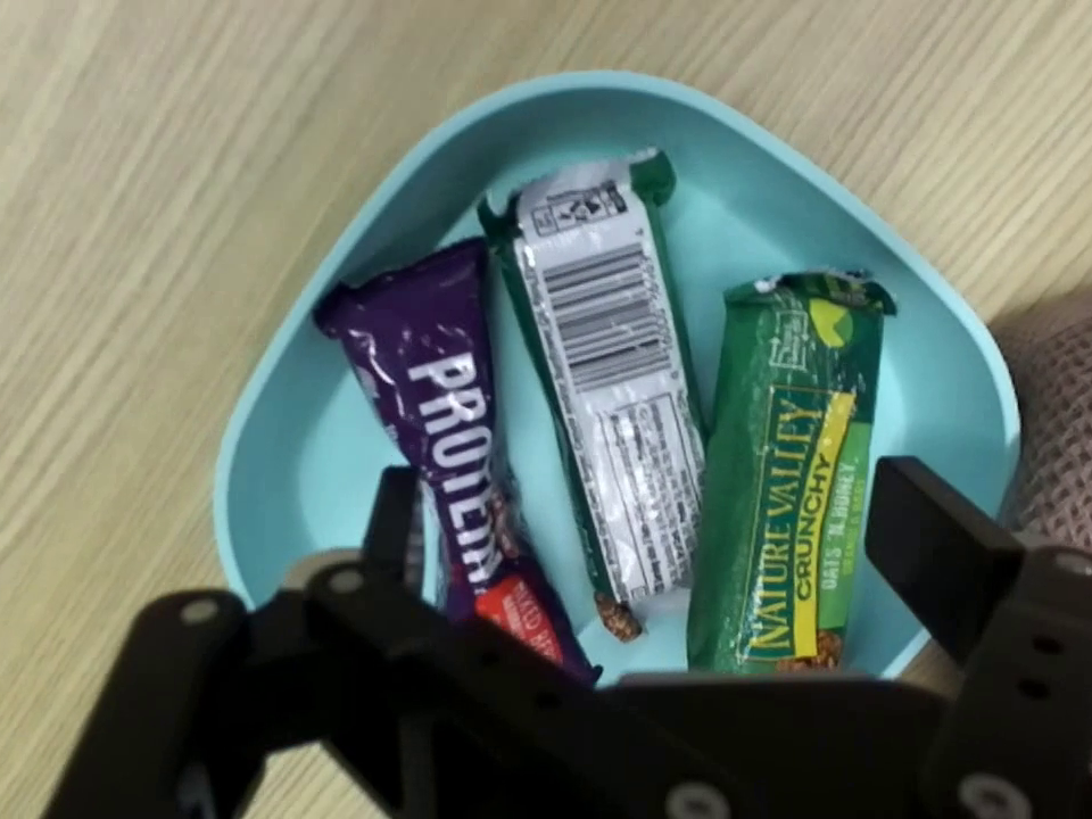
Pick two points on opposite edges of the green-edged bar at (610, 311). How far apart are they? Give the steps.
Actual span ≈ 11.0 cm
Edges: (567, 166), (690, 574)
Span in the image = √((690 - 567)² + (574 - 166)²) = 426 px
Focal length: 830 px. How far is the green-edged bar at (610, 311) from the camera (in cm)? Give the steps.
Depth = focal length · actual span / span in the image = 830 · 11.0 / 426 = 21.4 cm
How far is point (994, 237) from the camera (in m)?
0.226
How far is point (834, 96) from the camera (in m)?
0.217
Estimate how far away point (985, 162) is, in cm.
22.1
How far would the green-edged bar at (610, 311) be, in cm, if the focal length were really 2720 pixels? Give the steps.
Depth = focal length · actual span / span in the image = 2720 · 11.0 / 426 = 70.2 cm
